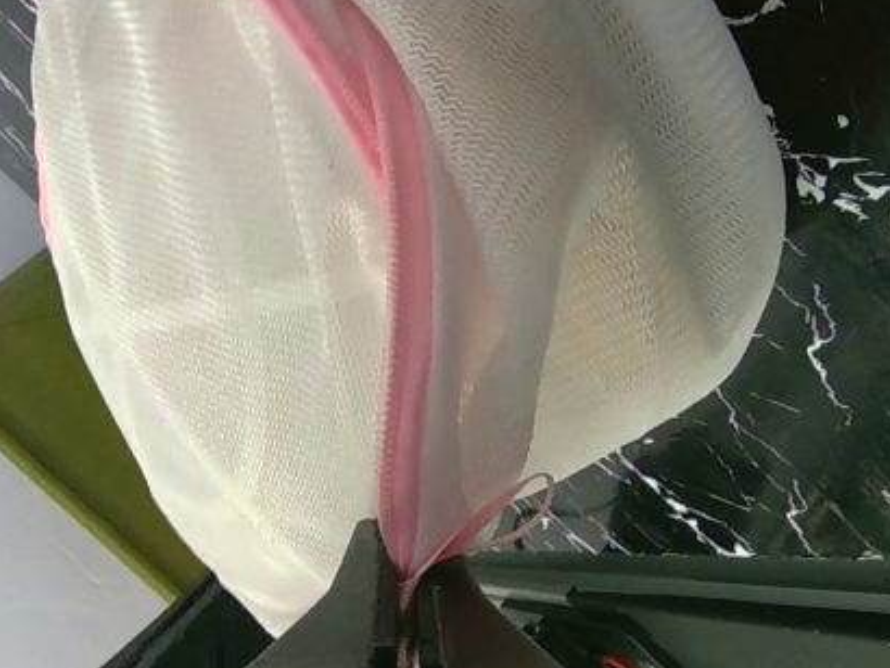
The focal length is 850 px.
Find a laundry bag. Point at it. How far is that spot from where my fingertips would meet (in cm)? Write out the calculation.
Where the fingertips would meet: at (410, 545), depth ≈ 14.9 cm
Laundry bag: at (415, 181), depth ≈ 11.6 cm
Ahead = object depth − fingertip depth = 11.6 − 14.9 = -3.3 cm
Right of the fingertips ≈ 0.1 cm
Down from the fingertips ≈ -5.4 cm
Total distance = √(ahead² + right² + down²) = √((-3.3)² + 0.1² + (-5.4)²) = 6.3 cm
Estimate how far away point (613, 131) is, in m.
0.133
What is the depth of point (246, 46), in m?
0.137
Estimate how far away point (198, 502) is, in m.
0.173
